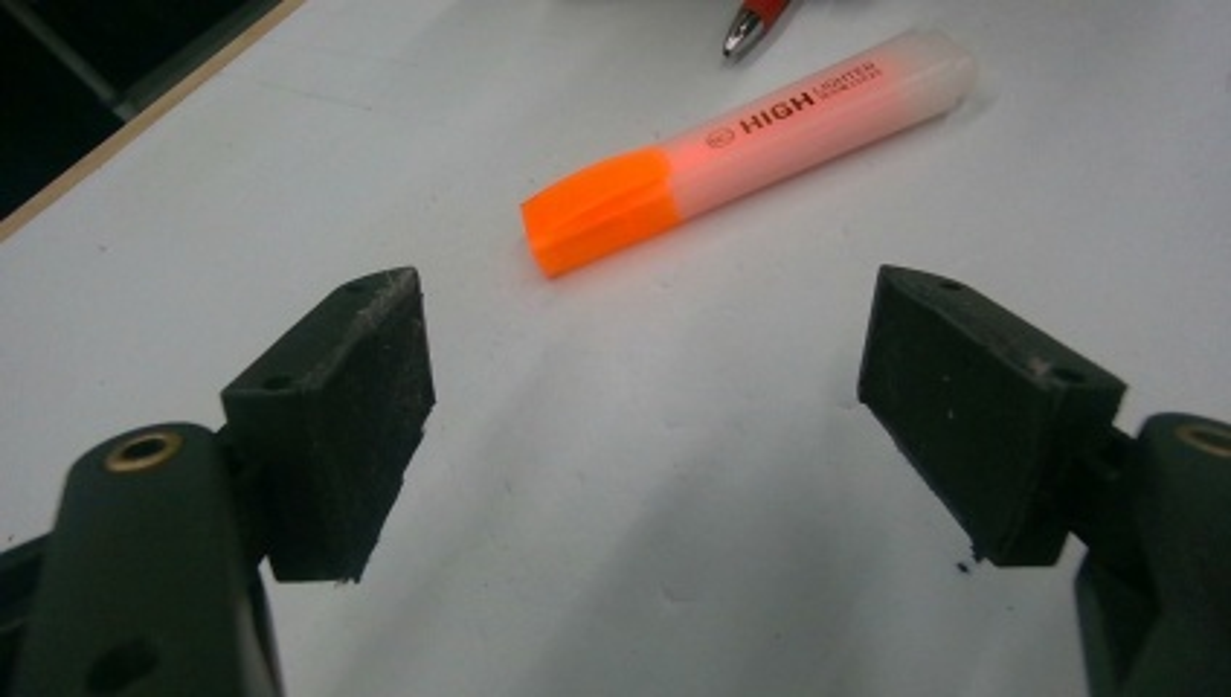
Q1. Is the orange highlighter more than 4 cm wide, edge to edge? Return a boolean.
A1. False

Q2. How long does the orange highlighter measure from end to end in centimetres?
A2. 11.9 cm.

Q3. Please tell me the depth of the orange highlighter as seen from the camera. Report lengths in centimetres.
A3. 16.1 cm.

